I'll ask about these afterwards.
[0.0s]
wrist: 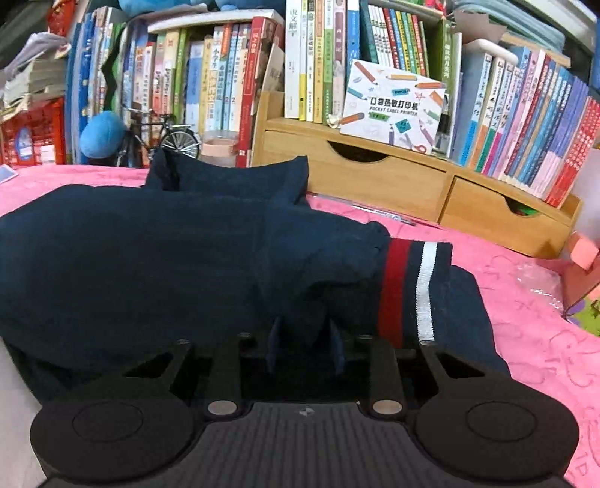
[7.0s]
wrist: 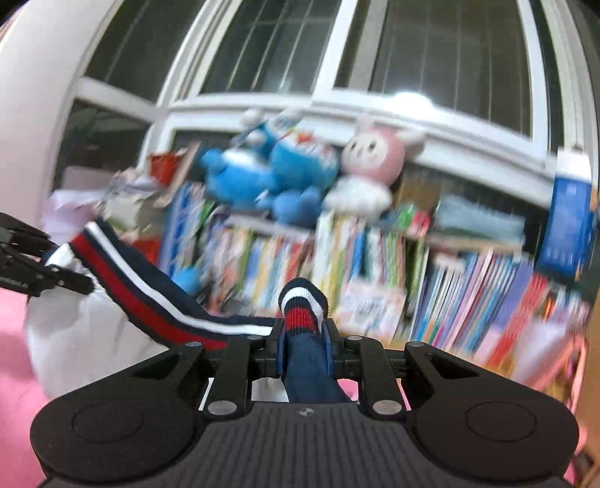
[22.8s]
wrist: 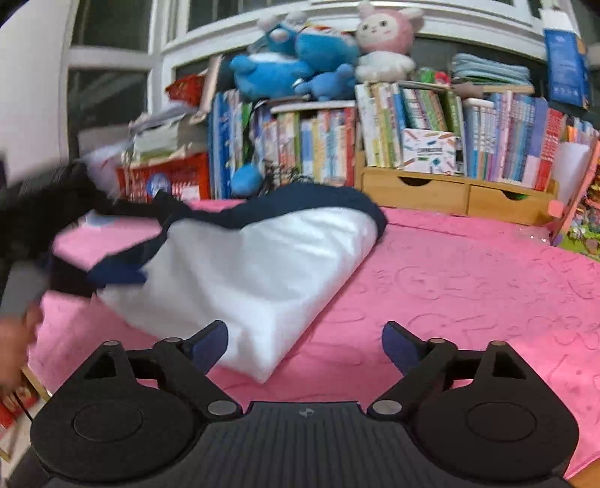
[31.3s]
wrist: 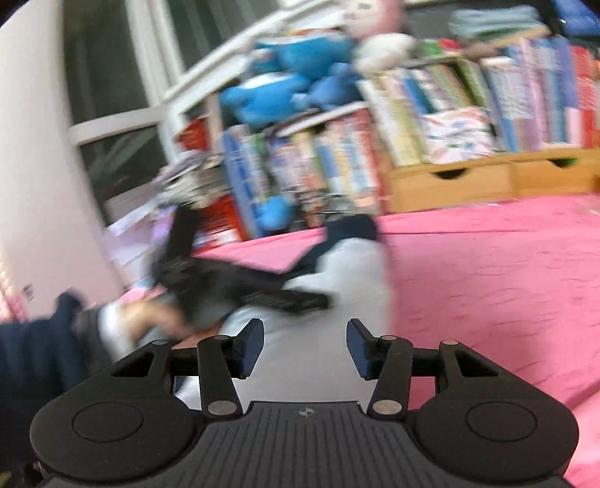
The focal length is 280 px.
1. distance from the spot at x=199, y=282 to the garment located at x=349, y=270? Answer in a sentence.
The spot at x=199, y=282 and the garment located at x=349, y=270 are 6.2in apart.
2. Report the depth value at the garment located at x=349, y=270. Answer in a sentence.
From where the picture was taken, the garment located at x=349, y=270 is about 11.8in away.
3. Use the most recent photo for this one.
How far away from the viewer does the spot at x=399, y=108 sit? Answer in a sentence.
Looking through the camera, the spot at x=399, y=108 is about 19.5in away.
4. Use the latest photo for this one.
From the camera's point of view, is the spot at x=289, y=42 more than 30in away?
nope
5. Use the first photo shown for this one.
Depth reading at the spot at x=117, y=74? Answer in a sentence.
The distance from the camera to the spot at x=117, y=74 is 11.6in.
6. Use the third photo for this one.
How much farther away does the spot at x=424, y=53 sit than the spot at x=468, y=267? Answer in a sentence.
Seen from the camera, the spot at x=424, y=53 lies further off than the spot at x=468, y=267 by about 9.6in.
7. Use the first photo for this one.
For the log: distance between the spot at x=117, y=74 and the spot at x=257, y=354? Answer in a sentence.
Measured in 3D, the distance from the spot at x=117, y=74 to the spot at x=257, y=354 is 18.7in.
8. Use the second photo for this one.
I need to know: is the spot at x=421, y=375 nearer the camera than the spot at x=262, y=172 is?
yep
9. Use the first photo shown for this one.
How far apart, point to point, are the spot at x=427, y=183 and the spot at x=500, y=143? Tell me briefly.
Straight-line distance, the spot at x=427, y=183 to the spot at x=500, y=143: 5.2in.
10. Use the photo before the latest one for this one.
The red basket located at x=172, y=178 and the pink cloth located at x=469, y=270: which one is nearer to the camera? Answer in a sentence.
Between the red basket located at x=172, y=178 and the pink cloth located at x=469, y=270, the lens is nearest to the pink cloth.
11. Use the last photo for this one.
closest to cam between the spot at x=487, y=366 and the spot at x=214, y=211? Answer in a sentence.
Between the spot at x=487, y=366 and the spot at x=214, y=211, the one that comes first in depth is the spot at x=487, y=366.
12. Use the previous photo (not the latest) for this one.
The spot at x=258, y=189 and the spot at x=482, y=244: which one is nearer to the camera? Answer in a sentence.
Between the spot at x=258, y=189 and the spot at x=482, y=244, the lens is nearest to the spot at x=482, y=244.
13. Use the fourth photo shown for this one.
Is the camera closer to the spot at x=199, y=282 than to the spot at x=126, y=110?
yep
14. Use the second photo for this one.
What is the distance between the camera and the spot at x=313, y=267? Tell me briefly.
Measured from the camera, the spot at x=313, y=267 is 24.6in away.
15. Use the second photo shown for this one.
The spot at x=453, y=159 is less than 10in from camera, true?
nope
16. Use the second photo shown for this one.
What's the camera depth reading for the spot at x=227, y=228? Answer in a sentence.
In camera coordinates, the spot at x=227, y=228 has a depth of 25.3in.
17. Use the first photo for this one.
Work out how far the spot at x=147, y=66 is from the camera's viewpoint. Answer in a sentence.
Seen from the camera, the spot at x=147, y=66 lies at a depth of 11.9in.
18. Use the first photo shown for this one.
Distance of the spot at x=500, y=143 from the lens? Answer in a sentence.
The distance from the camera to the spot at x=500, y=143 is 11.4in.
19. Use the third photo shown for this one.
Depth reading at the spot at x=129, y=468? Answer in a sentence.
Seen from the camera, the spot at x=129, y=468 lies at a depth of 1.3in.
